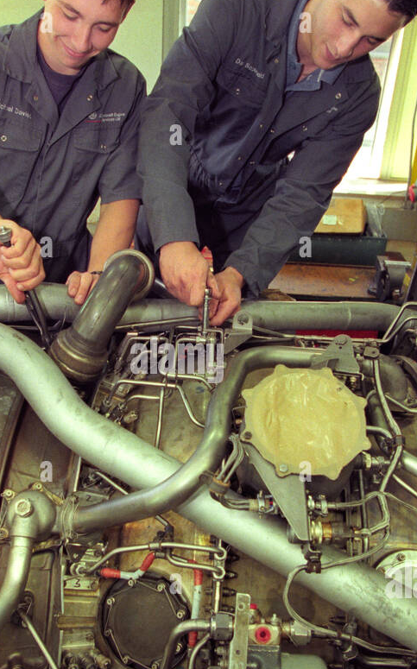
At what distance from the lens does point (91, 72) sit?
251cm

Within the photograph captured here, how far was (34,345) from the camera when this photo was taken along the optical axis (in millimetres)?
1791

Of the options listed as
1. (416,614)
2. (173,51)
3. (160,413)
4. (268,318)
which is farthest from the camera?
(173,51)

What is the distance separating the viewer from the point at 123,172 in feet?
8.49

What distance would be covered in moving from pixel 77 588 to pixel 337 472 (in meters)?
0.68

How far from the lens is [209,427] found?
1616 mm

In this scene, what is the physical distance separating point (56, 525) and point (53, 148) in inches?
55.5

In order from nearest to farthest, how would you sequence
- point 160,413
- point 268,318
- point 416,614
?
point 416,614 → point 160,413 → point 268,318

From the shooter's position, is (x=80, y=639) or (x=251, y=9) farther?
(x=251, y=9)

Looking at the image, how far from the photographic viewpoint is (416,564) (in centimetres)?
166

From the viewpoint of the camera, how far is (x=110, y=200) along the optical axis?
2.60 m

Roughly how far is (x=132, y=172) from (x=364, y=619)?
67.0 inches

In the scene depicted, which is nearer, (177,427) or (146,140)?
(177,427)

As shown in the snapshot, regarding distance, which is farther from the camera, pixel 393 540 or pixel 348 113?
pixel 348 113

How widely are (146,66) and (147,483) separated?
6129 millimetres

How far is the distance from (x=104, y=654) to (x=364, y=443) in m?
0.81

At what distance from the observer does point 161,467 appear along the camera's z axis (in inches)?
62.9

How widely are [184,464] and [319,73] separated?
5.60 ft

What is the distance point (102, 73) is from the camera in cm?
253

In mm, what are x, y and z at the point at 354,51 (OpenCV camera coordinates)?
(457, -886, 2420)

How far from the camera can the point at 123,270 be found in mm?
1871

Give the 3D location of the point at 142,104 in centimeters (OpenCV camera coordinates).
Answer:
(-23, -78, 256)

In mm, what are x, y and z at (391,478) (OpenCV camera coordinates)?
(434, 344, 1734)
